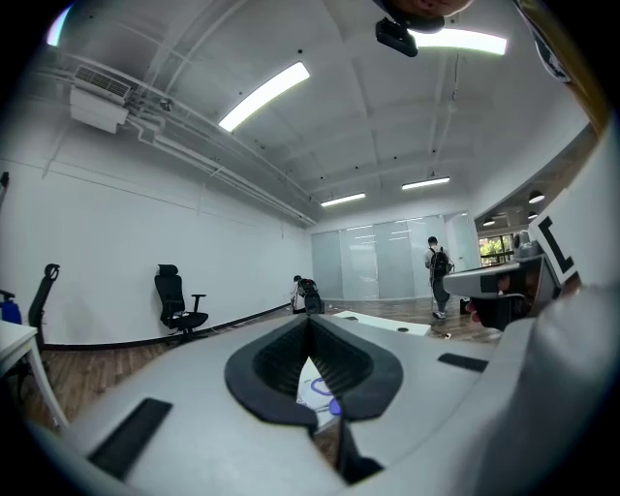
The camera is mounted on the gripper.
I need to know which is nearer the camera, the point at (174,297) or the point at (321,272). Answer: point at (174,297)
Can you tell how far the point at (219,256) is from the camera, in meters? Number only. Answer: 2.42
What's the camera depth reading for the point at (419,279), in meters? Number only. Answer: 3.52
